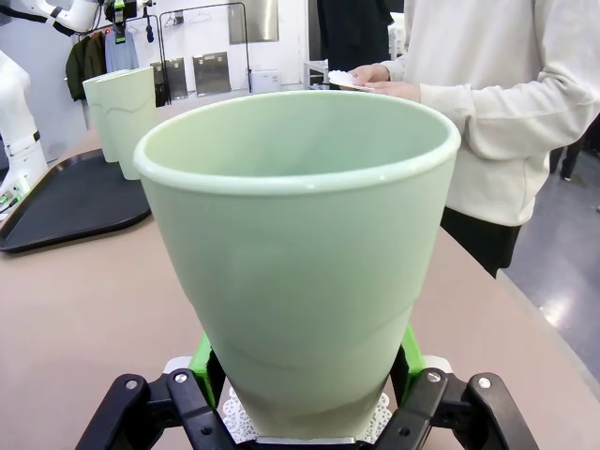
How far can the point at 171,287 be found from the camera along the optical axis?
0.271 meters

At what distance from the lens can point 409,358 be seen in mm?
108

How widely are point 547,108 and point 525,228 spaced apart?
6.551 ft

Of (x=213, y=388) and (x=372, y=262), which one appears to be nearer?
(x=372, y=262)

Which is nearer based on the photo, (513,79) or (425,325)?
(425,325)

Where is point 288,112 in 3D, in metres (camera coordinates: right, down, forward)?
(-0.005, -0.042, 0.110)

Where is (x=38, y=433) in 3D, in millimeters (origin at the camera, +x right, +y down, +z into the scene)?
(-175, 130, 148)

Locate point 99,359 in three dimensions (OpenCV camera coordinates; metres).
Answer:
(-0.147, 0.089, 0.206)

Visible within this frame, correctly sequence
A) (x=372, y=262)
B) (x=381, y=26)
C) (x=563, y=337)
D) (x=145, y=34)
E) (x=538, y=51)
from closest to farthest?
1. (x=372, y=262)
2. (x=538, y=51)
3. (x=563, y=337)
4. (x=381, y=26)
5. (x=145, y=34)

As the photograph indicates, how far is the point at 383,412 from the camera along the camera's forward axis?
0.174 meters

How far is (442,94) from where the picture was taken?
0.422m

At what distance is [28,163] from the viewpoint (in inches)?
27.06

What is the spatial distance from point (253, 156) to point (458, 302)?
8.25 inches

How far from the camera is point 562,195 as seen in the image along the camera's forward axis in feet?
7.754

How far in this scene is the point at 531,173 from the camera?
0.462 m

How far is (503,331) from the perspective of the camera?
0.712 ft

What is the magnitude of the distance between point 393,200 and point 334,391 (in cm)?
6.2

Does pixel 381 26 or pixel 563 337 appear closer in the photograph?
pixel 563 337

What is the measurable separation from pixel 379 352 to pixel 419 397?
19 millimetres

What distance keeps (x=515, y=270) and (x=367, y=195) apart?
1967 millimetres

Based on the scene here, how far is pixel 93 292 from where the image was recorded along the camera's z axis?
0.264m

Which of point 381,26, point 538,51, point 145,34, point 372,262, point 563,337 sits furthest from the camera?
point 145,34

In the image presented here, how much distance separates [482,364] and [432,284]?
3.31 inches
